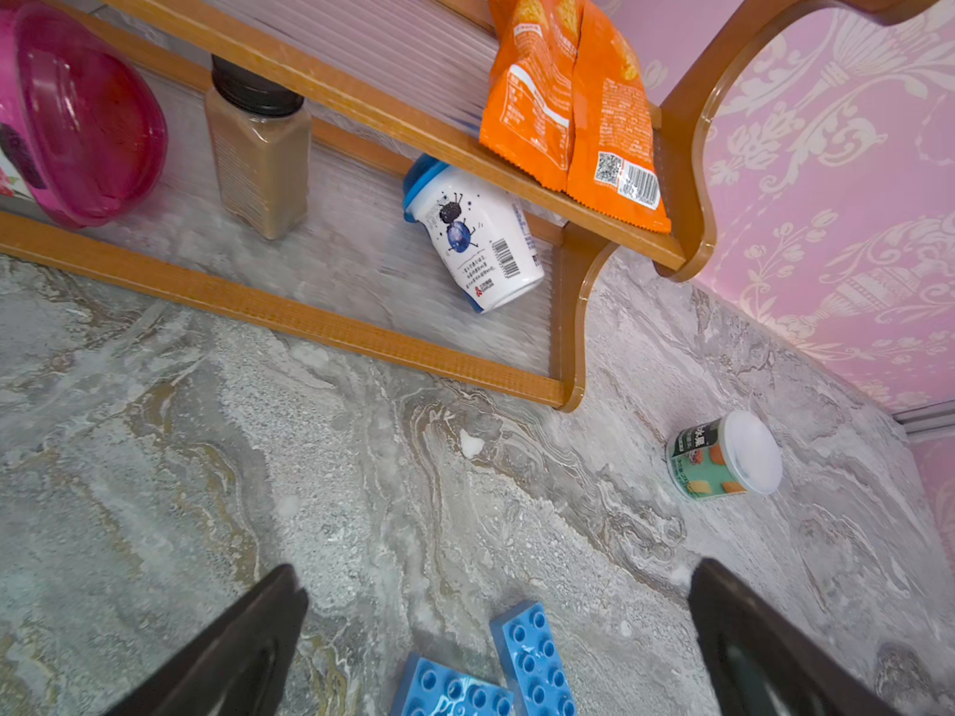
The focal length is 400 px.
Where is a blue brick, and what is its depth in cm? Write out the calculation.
Position in the image: (520, 630)
Edge pixels: (504, 672), (559, 655)
Apparent size = √((559 - 504)² + (672 - 655)²) = 58 px
Physical size ≈ 3.5 cm
Distance = focal length · physical size / apparent size = 400 · 3.5 / 58 = 24.1 cm
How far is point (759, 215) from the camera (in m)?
0.484
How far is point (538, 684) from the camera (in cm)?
24.3
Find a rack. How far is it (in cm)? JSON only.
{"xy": [679, 140], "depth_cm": 27.9}
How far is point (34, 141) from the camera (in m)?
0.185
